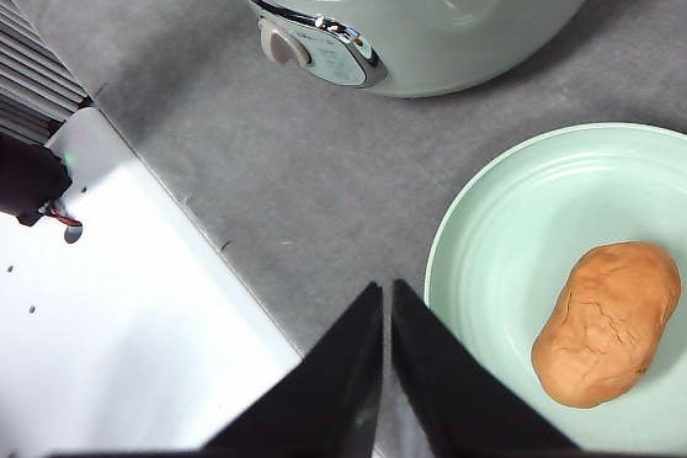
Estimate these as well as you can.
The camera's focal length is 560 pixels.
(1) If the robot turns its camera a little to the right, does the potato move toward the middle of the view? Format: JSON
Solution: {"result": "yes"}
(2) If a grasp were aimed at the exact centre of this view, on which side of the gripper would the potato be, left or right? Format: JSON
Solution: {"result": "right"}
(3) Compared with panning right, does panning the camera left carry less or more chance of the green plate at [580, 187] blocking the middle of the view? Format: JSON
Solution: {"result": "less"}
